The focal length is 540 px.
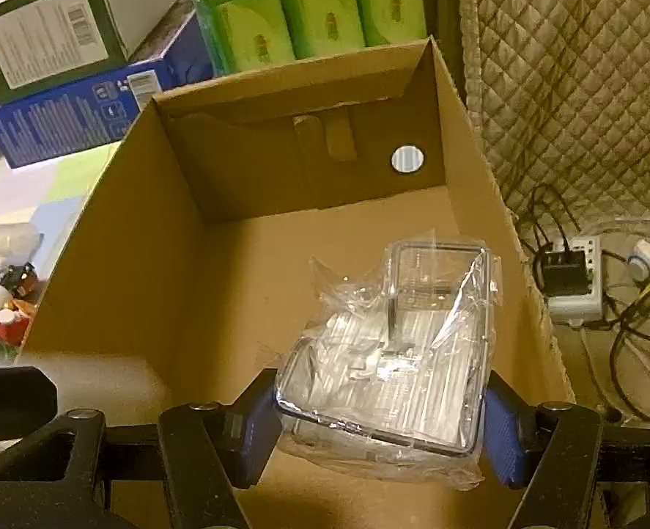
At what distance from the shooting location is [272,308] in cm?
38.8

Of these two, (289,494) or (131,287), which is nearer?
(289,494)

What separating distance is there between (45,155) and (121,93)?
14.8 centimetres

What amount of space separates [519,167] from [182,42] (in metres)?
0.482

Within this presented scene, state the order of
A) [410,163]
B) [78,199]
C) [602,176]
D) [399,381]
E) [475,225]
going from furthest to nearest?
[602,176] → [78,199] → [410,163] → [475,225] → [399,381]

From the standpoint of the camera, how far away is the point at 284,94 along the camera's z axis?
14.92 inches

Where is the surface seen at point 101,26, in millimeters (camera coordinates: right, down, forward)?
(-244, -251, 517)

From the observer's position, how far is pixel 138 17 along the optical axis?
578 mm

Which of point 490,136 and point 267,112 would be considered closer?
point 267,112

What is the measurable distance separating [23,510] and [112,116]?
60.9 centimetres

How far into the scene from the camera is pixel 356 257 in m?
0.407

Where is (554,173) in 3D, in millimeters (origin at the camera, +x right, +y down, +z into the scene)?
(333, -133, 749)

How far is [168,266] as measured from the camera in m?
0.381

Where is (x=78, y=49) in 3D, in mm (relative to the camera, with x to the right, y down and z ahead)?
(-277, -233, 535)

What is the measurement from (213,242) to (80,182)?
234 mm

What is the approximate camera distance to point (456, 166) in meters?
0.345

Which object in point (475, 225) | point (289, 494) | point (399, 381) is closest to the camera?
point (399, 381)

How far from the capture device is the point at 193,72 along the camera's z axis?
0.618m

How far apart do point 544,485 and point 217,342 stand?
0.325 metres

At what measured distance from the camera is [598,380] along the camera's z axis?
0.610 meters

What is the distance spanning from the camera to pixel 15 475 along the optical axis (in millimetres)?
72

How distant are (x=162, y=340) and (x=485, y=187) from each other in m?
0.226

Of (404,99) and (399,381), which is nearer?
(399,381)
